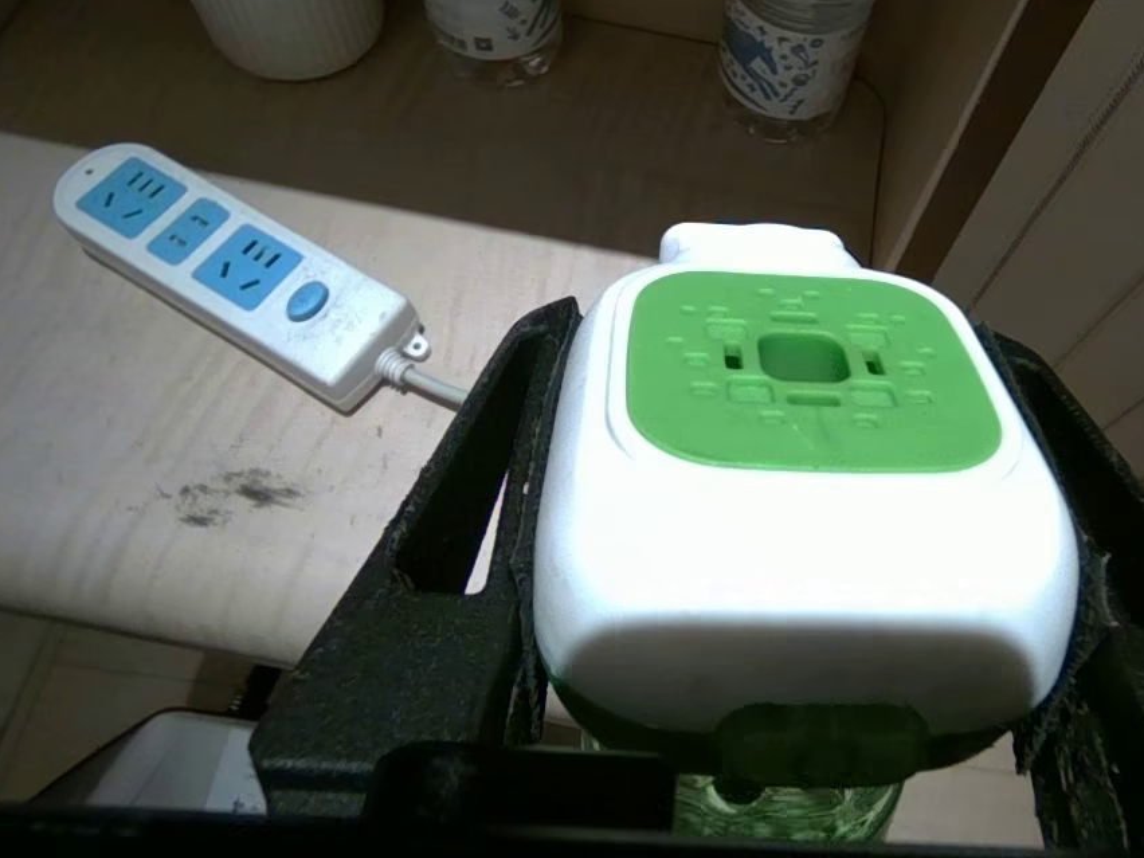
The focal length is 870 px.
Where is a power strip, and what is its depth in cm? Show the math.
Position in the image: (250, 278)
Edge pixels: (229, 338), (294, 232)
Size in pixels = √((294 - 229)² + (338 - 232)²) = 124 px
Actual size ≈ 5.4 cm
Distance = focal length × actual size / size in pixels = 870 × 5.4 / 124 = 37.9 cm
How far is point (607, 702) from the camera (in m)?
0.073
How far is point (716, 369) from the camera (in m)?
0.086
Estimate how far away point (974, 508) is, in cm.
7.5
